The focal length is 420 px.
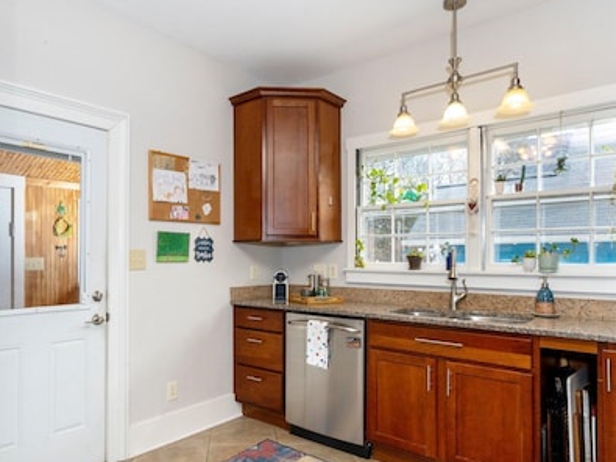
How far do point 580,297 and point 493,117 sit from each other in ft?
3.96

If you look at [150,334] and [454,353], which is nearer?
[454,353]

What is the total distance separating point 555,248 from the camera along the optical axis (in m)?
2.49

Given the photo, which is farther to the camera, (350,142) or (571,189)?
(350,142)

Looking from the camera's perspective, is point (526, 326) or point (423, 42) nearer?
point (526, 326)

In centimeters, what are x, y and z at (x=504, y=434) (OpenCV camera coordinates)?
(96, 100, 199)

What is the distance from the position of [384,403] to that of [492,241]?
4.12 feet

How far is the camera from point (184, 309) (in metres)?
3.00

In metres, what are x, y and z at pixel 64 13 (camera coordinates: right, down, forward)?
(-1.37, -1.22, 2.52)

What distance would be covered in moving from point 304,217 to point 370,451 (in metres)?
1.66

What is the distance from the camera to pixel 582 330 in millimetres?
1879

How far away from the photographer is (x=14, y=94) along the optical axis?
7.55ft

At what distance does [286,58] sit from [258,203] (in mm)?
1133

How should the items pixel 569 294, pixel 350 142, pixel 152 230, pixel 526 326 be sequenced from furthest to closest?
pixel 350 142 > pixel 152 230 > pixel 569 294 > pixel 526 326

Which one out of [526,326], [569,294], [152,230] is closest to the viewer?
[526,326]

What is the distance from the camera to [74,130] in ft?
8.39

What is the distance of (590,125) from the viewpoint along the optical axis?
2471 mm

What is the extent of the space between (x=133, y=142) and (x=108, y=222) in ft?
1.76

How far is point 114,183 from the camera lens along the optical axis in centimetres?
267

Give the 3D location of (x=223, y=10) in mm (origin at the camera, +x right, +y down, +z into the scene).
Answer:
(-512, -1337, 2717)

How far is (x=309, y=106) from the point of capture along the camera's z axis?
327 cm

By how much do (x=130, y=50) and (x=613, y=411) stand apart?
10.7 feet

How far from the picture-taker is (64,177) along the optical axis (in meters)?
2.51
